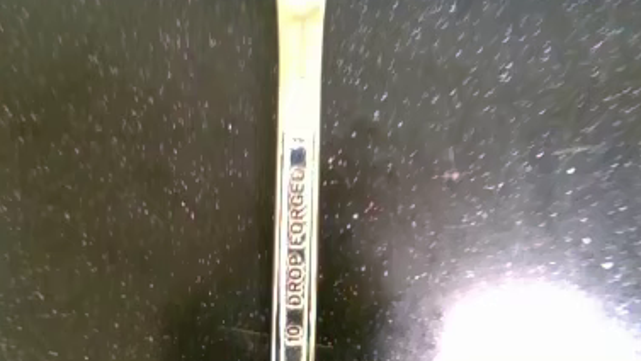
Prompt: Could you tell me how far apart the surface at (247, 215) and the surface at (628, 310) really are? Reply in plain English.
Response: The direct distance between the surface at (247, 215) and the surface at (628, 310) works out to 108 millimeters.

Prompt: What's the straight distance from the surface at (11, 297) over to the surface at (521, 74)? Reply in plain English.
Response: The real-world distance between the surface at (11, 297) and the surface at (521, 74) is approximately 158 millimeters.

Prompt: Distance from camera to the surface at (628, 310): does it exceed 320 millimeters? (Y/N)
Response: N.

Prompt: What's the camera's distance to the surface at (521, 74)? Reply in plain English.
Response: The camera sees the surface at (521, 74) at a depth of 162 millimeters.

